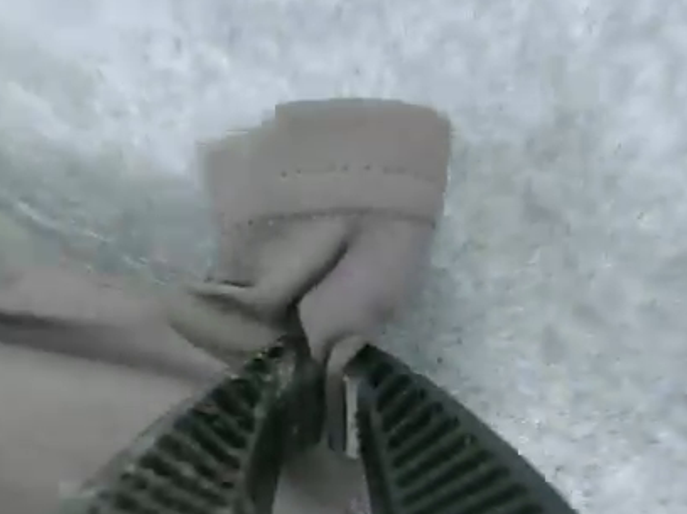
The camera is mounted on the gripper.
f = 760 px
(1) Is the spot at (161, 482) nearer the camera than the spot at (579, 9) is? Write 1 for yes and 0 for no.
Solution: 1
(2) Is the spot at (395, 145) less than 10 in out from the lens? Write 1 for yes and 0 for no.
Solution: 1
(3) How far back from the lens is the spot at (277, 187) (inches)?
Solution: 6.8 in
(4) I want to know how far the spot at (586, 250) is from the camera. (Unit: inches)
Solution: 7.4 in
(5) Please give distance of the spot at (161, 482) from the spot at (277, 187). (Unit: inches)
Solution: 3.5 in
